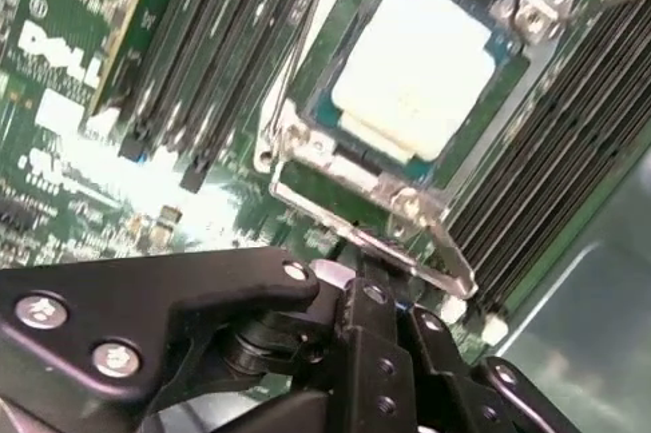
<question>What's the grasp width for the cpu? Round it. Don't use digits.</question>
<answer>four centimetres</answer>
